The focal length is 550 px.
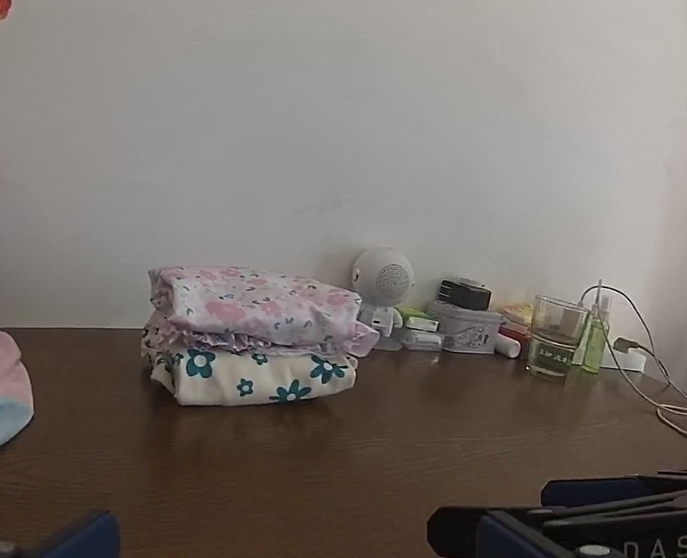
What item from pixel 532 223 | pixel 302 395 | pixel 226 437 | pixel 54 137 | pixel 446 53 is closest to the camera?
pixel 226 437

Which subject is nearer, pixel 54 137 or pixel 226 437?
pixel 226 437

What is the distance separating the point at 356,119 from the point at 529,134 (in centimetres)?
33.5

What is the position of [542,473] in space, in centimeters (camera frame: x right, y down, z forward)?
(16.5, 15.1, 40.6)

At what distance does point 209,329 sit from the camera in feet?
1.353

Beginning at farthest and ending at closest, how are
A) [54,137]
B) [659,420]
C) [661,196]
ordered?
[661,196] → [659,420] → [54,137]

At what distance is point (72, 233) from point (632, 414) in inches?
28.67

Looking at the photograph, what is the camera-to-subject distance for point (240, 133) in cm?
66.9

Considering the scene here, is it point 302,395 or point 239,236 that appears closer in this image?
point 302,395

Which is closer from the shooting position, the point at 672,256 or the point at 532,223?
the point at 532,223

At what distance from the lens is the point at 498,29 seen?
2.712ft

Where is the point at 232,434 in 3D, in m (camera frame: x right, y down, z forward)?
(-0.081, 0.112, 0.384)

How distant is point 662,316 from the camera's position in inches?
47.10

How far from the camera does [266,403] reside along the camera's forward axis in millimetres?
446

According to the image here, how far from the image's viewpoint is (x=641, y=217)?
1.081 meters

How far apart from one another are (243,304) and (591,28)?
0.921m

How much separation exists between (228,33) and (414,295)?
18.20 inches

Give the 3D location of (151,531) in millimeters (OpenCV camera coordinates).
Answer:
(-98, 127, 247)

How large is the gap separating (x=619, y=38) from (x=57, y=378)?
3.800ft

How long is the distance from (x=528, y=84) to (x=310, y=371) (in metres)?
0.682

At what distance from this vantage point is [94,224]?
0.601 m

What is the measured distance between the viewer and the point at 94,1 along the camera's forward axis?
55.1cm

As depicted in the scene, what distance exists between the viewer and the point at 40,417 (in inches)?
13.75
